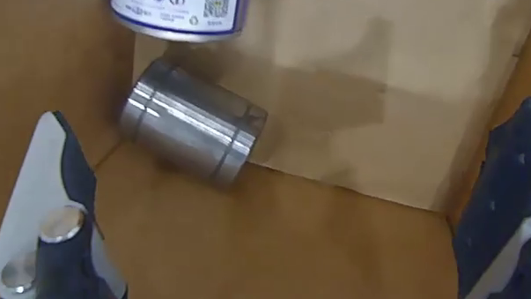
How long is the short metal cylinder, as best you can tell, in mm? around 69 millimeters
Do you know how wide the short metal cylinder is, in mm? around 48 millimeters
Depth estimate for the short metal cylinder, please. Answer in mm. around 216 millimeters
